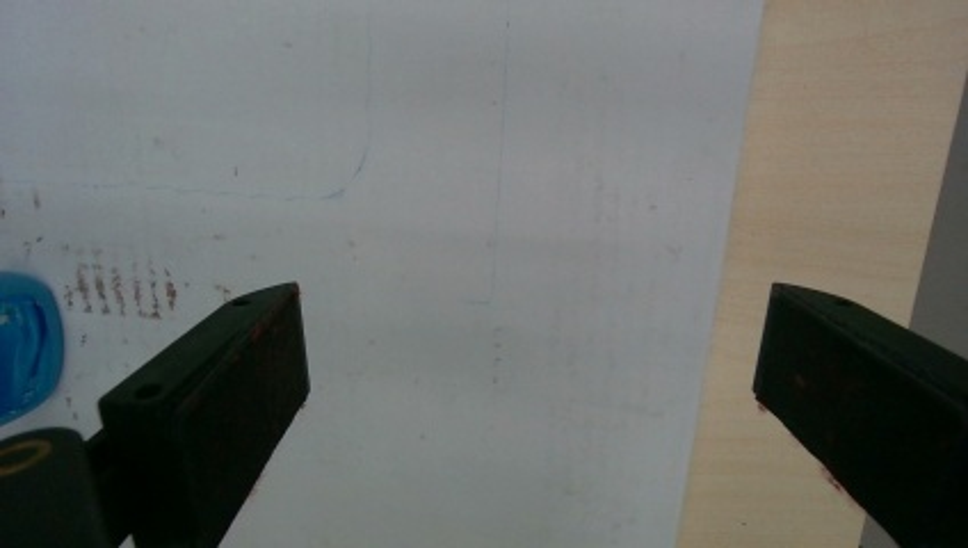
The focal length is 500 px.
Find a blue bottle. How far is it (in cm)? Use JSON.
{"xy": [30, 329], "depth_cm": 29.4}
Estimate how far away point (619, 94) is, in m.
0.262
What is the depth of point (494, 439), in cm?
30.4
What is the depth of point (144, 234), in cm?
29.9
